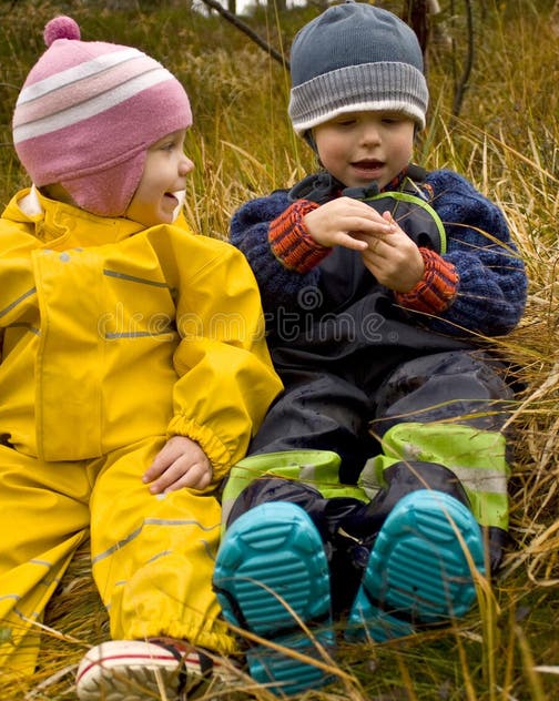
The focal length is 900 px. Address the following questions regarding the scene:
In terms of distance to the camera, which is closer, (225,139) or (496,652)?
(496,652)

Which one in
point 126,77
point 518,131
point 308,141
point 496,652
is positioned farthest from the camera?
point 518,131

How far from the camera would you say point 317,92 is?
2.23m

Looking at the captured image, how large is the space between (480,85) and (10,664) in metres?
3.54

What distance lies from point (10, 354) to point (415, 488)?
1017 mm

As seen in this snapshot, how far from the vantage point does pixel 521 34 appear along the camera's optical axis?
13.6 feet

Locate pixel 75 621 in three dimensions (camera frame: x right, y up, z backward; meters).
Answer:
(-0.43, -0.57, -1.90)

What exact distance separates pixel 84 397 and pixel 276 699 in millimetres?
832

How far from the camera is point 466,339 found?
2113 millimetres

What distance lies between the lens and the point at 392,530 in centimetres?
146

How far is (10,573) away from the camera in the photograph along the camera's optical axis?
188 cm

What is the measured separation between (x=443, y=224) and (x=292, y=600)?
1085mm

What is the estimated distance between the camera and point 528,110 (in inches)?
147

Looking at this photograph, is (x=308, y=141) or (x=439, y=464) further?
(x=308, y=141)

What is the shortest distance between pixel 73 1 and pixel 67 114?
481 cm

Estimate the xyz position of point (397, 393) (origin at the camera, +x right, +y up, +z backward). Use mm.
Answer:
(263, -95, -2028)

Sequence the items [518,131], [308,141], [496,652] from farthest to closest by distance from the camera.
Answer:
1. [518,131]
2. [308,141]
3. [496,652]

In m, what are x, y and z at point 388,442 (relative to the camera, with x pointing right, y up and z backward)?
(0.22, -0.18, -1.81)

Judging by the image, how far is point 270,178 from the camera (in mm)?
3437

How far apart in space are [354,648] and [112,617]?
1.61 ft

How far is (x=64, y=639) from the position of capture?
1788 millimetres

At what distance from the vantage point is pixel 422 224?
7.12ft
